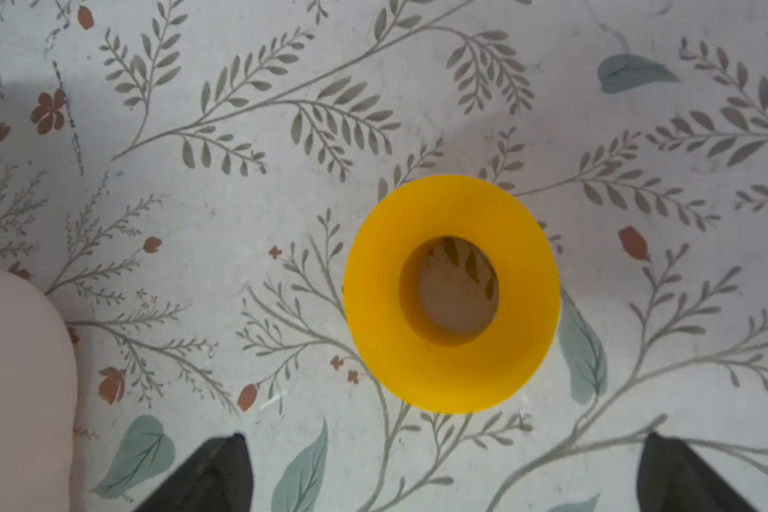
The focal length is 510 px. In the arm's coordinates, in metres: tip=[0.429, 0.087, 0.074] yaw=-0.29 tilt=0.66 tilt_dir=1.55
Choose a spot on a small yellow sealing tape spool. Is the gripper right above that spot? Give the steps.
Small yellow sealing tape spool: at (451, 372)
Where the gripper would land: (472, 417)
Offset right in the picture: about -0.005 m
Offset up in the picture: about 0.010 m
Picture right, in the arm's axes = (cos(yaw), sin(yaw)) = (cos(-0.29), sin(-0.29)) = (0.958, -0.286)
Picture up, in the arm's axes = (-sin(yaw), cos(yaw)) = (0.286, 0.958)
Move = offset right * picture right + offset up * picture up = -0.005 * (0.958, -0.286) + 0.010 * (0.286, 0.958) = (-0.002, 0.011) m
Goal = tip + move = (0.429, 0.087) + (-0.002, 0.011) = (0.427, 0.098) m
Distance to move = sqrt((-0.002)^2 + 0.011^2) = 0.011 m
Lined up (within 0.02 m)? 0.011 < 0.02, so yes
